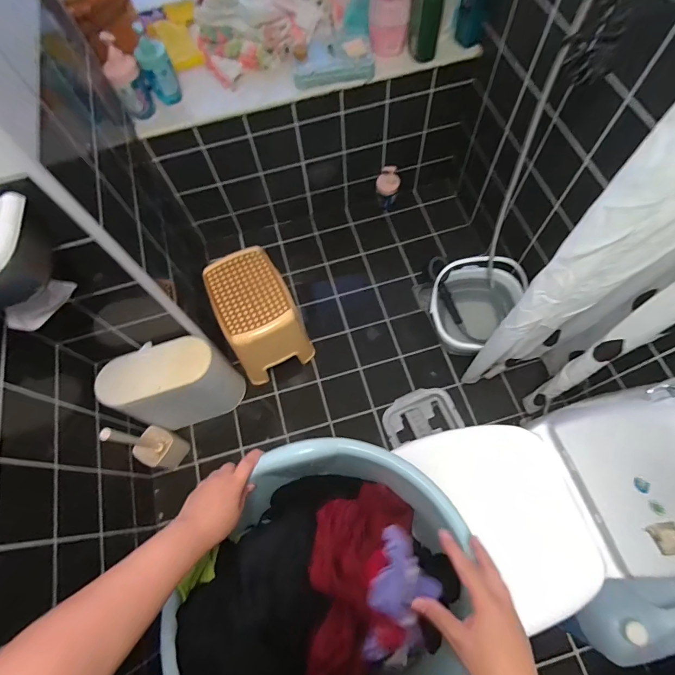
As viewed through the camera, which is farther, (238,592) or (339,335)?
(339,335)

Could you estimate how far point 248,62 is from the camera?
115.8 cm

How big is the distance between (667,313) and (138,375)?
119.2 cm

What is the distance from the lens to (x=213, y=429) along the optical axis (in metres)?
1.315

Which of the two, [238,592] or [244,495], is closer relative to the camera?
[238,592]

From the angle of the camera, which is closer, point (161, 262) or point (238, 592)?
point (238, 592)

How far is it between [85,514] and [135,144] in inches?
37.36

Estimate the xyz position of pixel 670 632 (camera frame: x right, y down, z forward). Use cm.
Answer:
(63.8, 56.6, 73.2)

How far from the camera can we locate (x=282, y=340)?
115.4 cm

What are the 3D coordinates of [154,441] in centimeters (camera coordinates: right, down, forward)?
(-55.1, 31.2, 115.2)

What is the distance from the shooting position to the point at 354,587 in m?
0.504

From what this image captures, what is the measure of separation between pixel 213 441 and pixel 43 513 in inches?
22.65

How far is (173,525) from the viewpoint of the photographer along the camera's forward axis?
0.482 metres

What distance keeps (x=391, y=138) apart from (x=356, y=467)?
3.734 ft

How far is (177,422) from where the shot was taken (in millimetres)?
1219

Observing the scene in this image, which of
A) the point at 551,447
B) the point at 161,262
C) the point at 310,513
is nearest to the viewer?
the point at 310,513

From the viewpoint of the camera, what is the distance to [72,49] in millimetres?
837

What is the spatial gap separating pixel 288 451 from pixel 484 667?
0.356 meters

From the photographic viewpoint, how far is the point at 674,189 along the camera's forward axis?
47.5 cm

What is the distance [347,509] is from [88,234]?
0.653 meters

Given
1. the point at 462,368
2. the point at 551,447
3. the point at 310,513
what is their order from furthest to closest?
1. the point at 462,368
2. the point at 551,447
3. the point at 310,513

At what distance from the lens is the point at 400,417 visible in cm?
123.0

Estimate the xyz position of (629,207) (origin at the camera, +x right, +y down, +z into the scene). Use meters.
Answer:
(0.409, -0.181, 0.535)
